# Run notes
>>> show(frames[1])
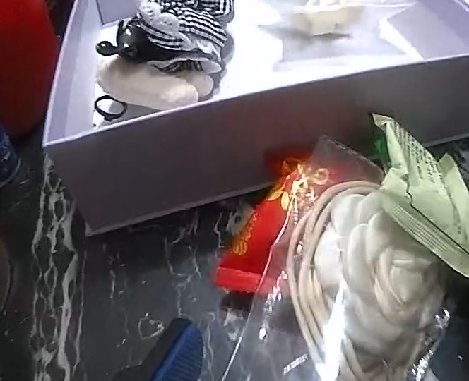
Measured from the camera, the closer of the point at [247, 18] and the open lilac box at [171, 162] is the open lilac box at [171, 162].
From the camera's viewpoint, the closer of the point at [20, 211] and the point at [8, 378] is the point at [8, 378].
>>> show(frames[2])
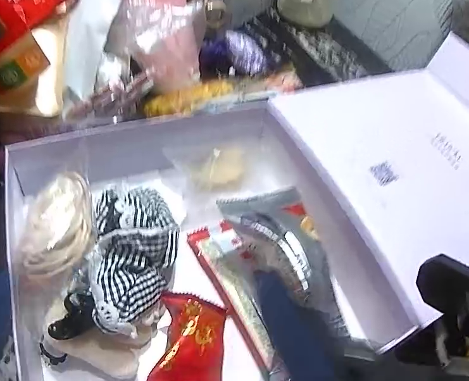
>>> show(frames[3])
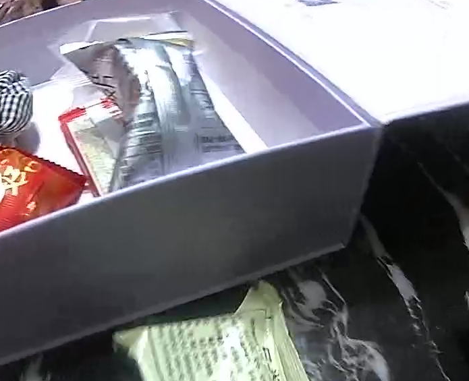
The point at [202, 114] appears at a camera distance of 15 cm.
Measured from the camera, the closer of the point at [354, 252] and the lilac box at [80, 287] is the lilac box at [80, 287].
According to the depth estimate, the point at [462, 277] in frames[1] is 16 cm from the camera.
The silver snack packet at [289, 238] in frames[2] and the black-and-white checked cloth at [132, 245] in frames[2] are 9 cm apart.
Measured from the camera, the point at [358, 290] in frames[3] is 15 cm away.
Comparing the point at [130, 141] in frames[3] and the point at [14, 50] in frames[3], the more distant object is the point at [14, 50] in frames[3].
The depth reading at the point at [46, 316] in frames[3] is 12 cm.
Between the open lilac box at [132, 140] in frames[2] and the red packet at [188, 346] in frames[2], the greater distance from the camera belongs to the open lilac box.
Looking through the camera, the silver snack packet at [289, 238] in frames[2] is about 23 cm away.
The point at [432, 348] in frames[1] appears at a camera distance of 15 cm.
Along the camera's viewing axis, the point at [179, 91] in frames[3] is 15 cm out.
